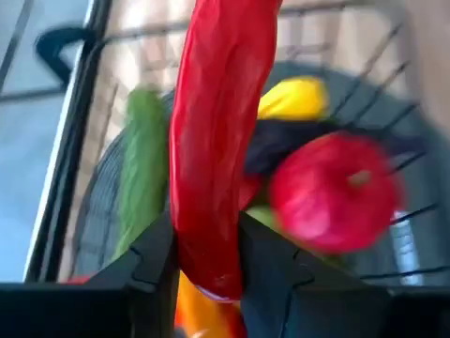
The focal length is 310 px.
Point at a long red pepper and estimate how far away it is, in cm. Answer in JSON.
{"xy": [227, 64], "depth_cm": 8.0}
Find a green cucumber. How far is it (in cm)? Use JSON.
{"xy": [145, 172], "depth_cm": 24.4}
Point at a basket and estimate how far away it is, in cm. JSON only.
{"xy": [362, 65], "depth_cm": 31.7}
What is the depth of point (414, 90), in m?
0.286
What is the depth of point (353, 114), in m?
0.297
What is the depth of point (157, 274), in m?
0.062
